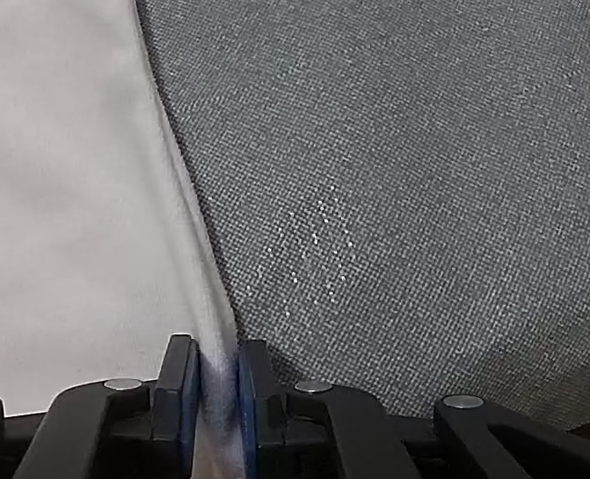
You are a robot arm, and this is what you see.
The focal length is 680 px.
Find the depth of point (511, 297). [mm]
168 millimetres
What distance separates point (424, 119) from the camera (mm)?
182 millimetres
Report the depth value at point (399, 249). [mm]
173 millimetres
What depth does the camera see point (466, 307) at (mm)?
168 millimetres
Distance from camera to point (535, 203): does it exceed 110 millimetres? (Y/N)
Y
